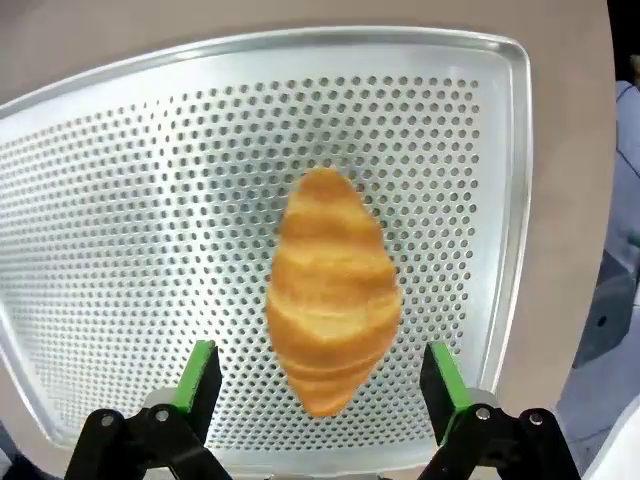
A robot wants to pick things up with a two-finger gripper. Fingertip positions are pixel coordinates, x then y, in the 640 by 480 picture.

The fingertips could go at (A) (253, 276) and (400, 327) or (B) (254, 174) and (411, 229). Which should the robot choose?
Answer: A

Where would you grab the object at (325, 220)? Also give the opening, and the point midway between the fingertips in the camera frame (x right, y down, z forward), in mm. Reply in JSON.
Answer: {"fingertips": [[247, 290], [409, 321]], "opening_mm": 89, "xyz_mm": [5, 31, 189]}

